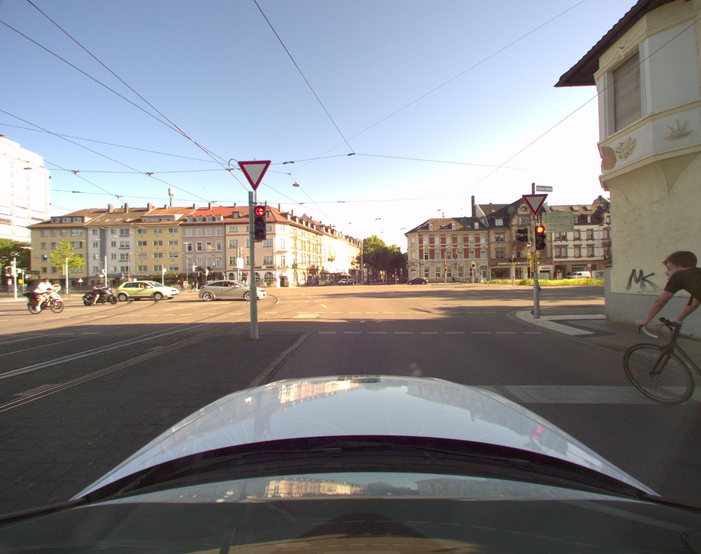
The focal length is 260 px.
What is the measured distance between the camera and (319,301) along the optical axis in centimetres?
1556

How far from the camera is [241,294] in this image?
686 inches

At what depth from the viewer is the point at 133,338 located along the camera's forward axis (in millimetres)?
6544

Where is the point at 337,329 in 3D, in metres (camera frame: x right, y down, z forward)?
(-0.52, 1.51, 7.52)

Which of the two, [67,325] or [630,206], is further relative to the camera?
[67,325]

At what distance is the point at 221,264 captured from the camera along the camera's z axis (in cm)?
5832

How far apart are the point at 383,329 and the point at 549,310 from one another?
7.33 meters

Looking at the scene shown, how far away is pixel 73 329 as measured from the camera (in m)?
8.08

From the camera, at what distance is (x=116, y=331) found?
24.4 ft

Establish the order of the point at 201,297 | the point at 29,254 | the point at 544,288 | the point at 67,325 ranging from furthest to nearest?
the point at 29,254, the point at 544,288, the point at 201,297, the point at 67,325

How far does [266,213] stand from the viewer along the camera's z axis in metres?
6.36

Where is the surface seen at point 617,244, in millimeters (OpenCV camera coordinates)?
(7376, -873, 7397)

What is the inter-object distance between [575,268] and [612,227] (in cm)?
6379

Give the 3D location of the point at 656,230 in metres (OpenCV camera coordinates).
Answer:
(7.35, -1.08, 6.41)

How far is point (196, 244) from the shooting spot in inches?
2306

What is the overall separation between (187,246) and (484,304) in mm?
63809

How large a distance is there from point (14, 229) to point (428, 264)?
115 metres

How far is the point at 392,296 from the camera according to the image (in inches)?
740

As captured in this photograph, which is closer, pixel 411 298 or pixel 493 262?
pixel 411 298

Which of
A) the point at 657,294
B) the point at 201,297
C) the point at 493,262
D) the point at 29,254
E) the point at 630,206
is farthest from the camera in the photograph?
the point at 29,254

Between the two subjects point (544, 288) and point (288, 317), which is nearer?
point (288, 317)

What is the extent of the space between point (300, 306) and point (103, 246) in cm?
7052

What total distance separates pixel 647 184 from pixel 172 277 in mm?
68858
